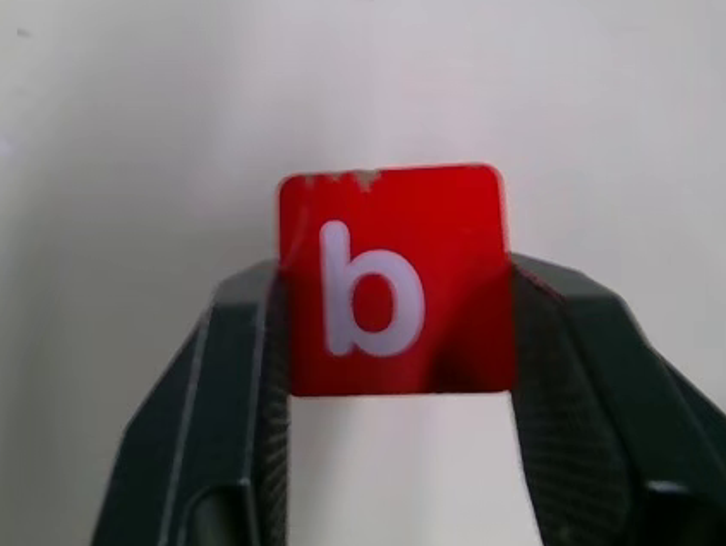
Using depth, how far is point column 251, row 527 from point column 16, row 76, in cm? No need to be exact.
17 centimeters.
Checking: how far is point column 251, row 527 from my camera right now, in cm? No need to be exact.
6 centimeters.
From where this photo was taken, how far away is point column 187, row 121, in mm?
186 millimeters.
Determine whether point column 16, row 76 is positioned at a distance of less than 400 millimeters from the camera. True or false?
True.
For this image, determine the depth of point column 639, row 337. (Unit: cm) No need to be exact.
7 centimeters.
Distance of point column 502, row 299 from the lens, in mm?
94 millimeters.
